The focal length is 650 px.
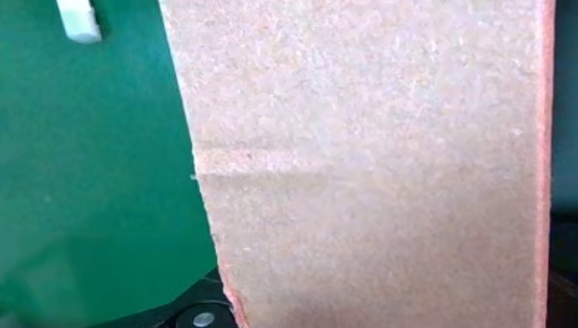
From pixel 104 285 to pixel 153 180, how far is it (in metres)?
0.364

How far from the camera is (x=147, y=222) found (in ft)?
4.416

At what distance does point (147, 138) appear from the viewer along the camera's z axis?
1.237 metres

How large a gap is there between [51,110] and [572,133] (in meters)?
1.122

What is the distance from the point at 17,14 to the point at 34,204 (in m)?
0.429

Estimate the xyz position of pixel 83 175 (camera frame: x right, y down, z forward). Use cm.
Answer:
(-41.1, 2.5, 135.3)

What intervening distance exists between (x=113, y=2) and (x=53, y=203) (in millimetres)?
508

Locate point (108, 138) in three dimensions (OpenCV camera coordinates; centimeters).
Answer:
(-33.9, -4.7, 127.6)

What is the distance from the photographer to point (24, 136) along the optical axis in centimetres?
136.4

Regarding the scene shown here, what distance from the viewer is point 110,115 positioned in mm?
1247

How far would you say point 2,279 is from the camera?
163.1cm

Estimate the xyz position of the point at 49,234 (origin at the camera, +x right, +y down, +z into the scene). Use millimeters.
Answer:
(-528, 159, 1483)

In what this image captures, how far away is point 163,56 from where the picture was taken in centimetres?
113.9

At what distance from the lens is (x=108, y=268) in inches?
57.57

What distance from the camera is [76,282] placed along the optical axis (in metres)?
1.536

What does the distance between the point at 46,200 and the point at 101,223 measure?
0.135 meters

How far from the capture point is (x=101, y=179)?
52.70 inches
